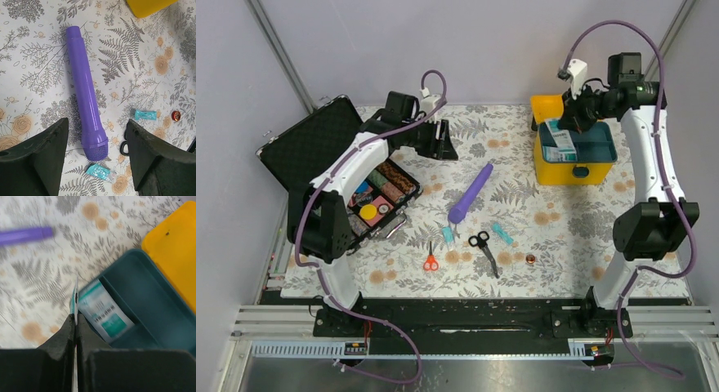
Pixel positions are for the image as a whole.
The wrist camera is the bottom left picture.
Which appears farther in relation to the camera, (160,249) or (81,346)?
(160,249)

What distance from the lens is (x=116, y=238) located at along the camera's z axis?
1.400ft

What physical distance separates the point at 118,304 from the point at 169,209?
289mm

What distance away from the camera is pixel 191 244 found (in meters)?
0.386

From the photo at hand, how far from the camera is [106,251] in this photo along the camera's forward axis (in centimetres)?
42.3

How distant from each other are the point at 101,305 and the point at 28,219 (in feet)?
0.901

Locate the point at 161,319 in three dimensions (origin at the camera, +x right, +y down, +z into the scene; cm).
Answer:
(11.2, 4.5, 33.0)

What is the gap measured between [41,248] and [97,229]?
5.44 inches

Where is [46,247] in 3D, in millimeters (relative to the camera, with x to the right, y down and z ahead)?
(-121, -109, 404)

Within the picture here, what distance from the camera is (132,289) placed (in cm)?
32.3

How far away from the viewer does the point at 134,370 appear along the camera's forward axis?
32 millimetres

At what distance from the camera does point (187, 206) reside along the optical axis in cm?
36.2

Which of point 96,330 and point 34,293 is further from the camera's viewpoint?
point 34,293

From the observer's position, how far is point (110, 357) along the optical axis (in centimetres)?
3.3

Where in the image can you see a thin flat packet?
[75, 296]

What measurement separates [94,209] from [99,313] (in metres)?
0.260

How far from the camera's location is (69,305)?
41.1 centimetres

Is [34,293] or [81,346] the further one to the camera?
[34,293]
